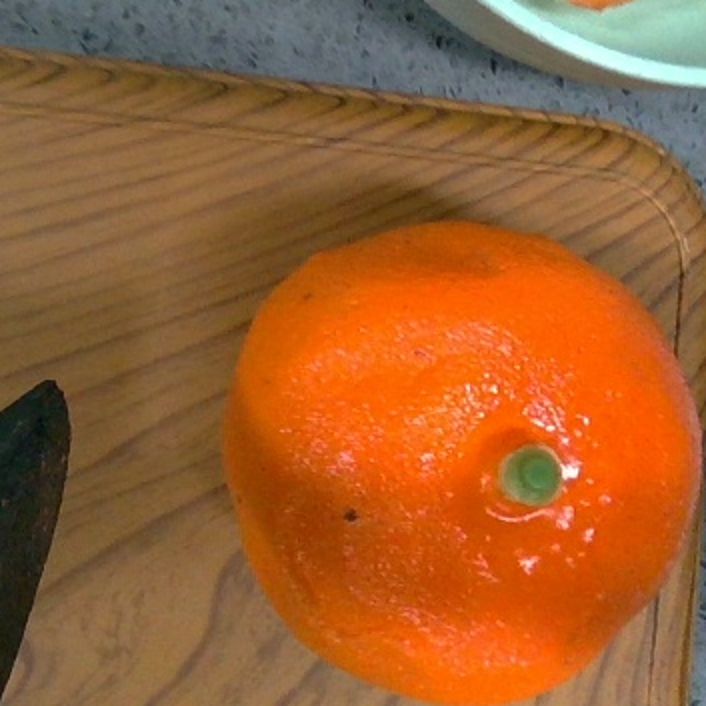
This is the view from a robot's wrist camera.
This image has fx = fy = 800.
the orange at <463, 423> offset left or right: 0.3 inches to the right
